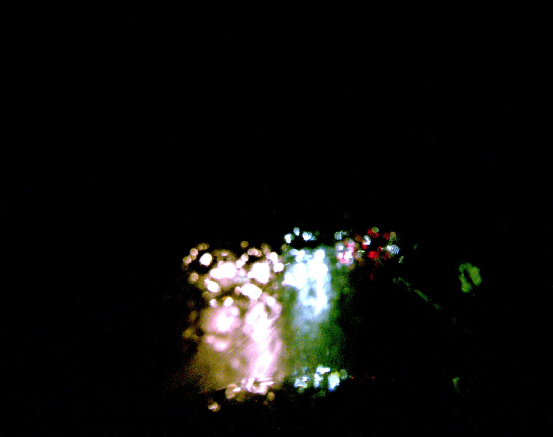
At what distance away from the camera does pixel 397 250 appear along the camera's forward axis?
31.4 metres

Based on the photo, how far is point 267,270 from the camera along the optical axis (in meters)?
11.8

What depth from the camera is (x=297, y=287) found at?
38.0 feet

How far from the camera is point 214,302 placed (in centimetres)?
947

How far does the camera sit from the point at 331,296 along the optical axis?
975 centimetres

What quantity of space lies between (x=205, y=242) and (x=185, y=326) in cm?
3168

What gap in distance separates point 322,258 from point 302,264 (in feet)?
5.66

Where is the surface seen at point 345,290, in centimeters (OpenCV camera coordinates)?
(212, 223, 1066)

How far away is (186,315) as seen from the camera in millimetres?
7851

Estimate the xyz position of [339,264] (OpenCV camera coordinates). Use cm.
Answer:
(433, 315, 2398)

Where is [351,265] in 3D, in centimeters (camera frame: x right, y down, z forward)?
(511, 323, 2378)

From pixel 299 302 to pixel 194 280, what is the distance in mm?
8228

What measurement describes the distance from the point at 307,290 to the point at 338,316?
12.3 feet

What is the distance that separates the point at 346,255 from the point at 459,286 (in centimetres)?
1655

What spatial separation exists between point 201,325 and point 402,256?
2354 centimetres

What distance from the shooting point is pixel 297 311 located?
782 cm

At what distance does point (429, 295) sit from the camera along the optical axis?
28.3 ft

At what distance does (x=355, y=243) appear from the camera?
78.5 feet
